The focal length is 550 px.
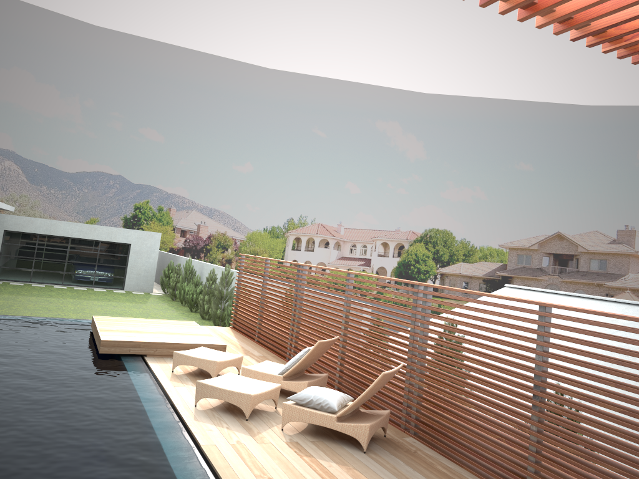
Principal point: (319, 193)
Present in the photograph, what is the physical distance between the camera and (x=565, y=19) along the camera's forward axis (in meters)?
2.51

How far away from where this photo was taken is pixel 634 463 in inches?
156

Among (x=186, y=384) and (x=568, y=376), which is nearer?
(x=186, y=384)

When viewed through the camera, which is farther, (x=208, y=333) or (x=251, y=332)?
(x=251, y=332)

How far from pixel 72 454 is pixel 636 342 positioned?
464 cm

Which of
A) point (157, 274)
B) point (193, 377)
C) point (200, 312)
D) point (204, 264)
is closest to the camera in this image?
point (193, 377)

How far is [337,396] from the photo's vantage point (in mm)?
6042

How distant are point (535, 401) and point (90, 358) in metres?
6.39

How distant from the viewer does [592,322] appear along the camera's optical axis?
14.5 feet

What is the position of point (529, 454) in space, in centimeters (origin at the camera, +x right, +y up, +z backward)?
(182, -227, -478)

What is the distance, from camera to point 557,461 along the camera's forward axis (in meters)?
4.59

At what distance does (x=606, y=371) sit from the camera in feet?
13.9

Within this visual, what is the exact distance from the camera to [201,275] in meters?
21.8

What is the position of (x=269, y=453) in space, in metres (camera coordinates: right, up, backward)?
(-0.47, -2.49, -5.27)

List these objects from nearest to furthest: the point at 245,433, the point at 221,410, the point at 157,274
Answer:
the point at 245,433 → the point at 221,410 → the point at 157,274

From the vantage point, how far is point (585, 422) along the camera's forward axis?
4.35 meters

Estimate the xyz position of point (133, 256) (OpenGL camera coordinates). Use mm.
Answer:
(-8485, -2871, -25205)

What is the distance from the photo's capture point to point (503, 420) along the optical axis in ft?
16.7

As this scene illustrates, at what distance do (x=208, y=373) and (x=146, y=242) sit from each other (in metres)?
18.5

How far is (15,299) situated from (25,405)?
46.2 ft

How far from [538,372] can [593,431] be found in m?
0.61

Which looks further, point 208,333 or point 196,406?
point 208,333

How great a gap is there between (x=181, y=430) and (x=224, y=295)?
11359mm
